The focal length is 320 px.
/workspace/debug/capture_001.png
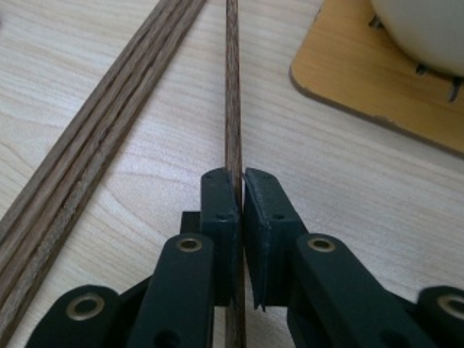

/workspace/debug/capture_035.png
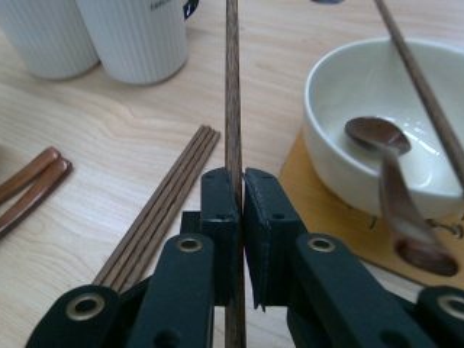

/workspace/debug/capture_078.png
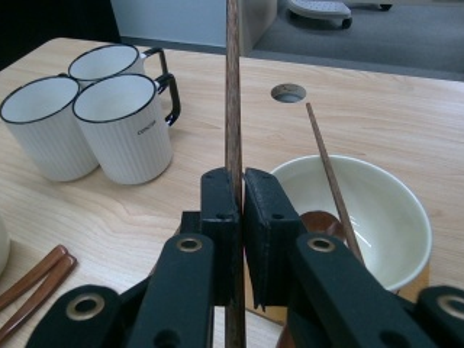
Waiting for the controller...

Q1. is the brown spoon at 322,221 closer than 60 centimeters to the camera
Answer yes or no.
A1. yes

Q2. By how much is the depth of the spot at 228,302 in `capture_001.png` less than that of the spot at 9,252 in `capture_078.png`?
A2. 20.6 centimeters

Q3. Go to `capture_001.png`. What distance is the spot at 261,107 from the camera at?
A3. approximately 14.1 centimeters

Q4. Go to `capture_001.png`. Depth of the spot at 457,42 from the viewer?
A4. approximately 11.1 centimeters

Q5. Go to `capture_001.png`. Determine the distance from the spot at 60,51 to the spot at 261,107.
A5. approximately 10.3 centimeters

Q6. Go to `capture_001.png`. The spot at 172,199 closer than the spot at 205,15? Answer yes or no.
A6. yes

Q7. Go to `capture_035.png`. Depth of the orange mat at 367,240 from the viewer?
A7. approximately 20.4 centimeters

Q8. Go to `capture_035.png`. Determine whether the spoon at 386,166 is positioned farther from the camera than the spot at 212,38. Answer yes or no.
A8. no

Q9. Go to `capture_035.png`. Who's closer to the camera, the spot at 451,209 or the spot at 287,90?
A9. the spot at 451,209

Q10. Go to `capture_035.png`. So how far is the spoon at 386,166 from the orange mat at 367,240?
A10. approximately 7.2 centimeters

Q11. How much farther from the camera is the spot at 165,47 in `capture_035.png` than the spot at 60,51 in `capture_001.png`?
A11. 11.9 centimeters

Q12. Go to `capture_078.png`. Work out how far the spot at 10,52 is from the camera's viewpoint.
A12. approximately 132.5 centimeters

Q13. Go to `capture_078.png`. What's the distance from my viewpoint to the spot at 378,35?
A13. approximately 176.6 centimeters

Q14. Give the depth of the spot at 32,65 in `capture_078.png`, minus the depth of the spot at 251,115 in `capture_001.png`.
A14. 44.7 centimeters

